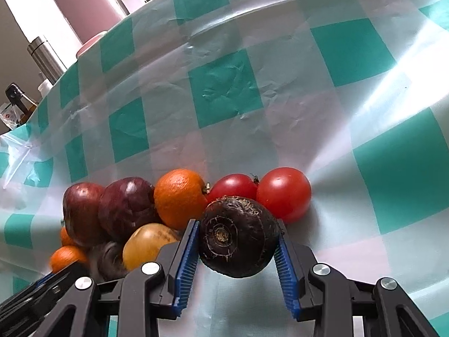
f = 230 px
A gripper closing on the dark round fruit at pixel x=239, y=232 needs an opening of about 37 mm.
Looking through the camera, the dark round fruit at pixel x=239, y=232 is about 97 mm away.
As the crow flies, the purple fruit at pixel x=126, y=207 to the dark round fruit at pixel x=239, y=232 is 101 mm.
